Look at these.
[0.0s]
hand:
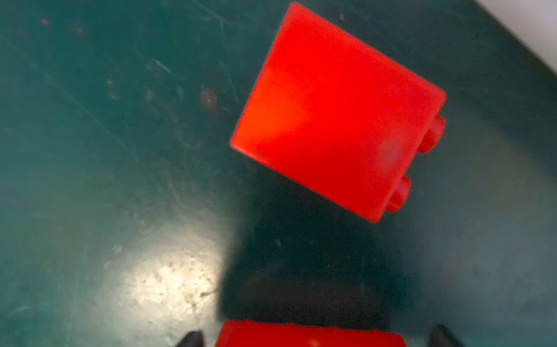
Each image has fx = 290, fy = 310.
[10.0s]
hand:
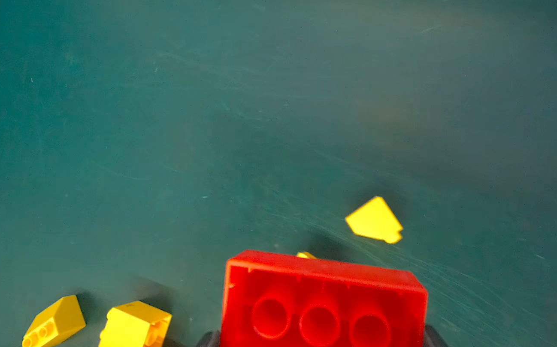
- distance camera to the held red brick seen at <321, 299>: 8.7 centimetres
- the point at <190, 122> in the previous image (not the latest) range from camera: 10.0 centimetres
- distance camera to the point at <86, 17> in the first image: 9.8 centimetres
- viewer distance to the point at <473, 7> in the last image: 27.4 centimetres
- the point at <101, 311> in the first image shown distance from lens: 11.4 centimetres
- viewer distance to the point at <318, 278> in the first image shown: 10.5 centimetres
